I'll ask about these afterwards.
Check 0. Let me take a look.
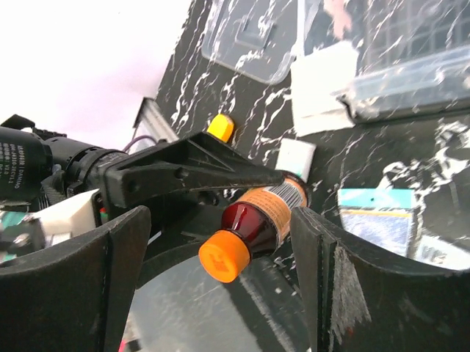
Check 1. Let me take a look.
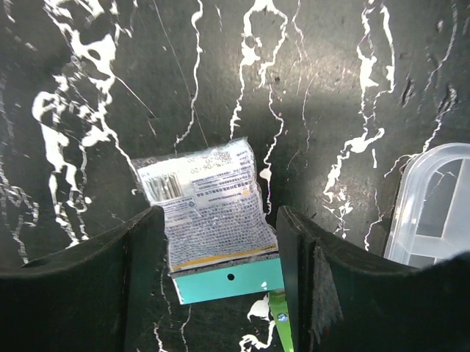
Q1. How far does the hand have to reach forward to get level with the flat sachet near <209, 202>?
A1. 0.7 inches or so.

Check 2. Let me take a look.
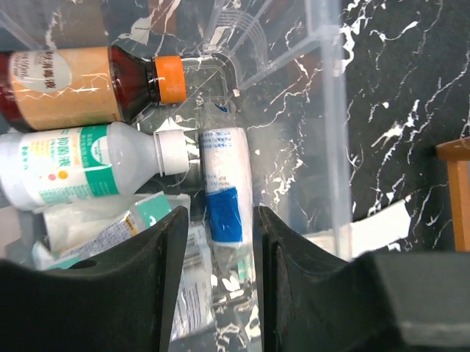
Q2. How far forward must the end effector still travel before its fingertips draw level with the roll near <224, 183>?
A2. 1.5 inches or so.

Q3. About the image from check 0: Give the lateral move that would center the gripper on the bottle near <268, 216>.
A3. Just about 1.2 inches right.

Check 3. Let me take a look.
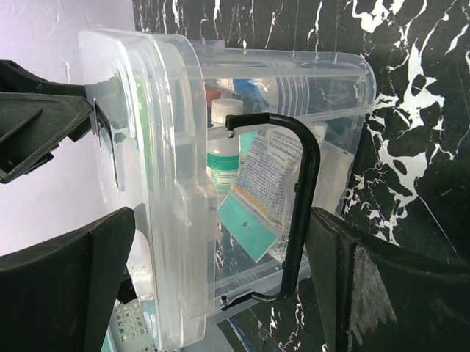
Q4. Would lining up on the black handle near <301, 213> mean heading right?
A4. Yes.

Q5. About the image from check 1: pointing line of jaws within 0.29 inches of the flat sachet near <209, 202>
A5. No.

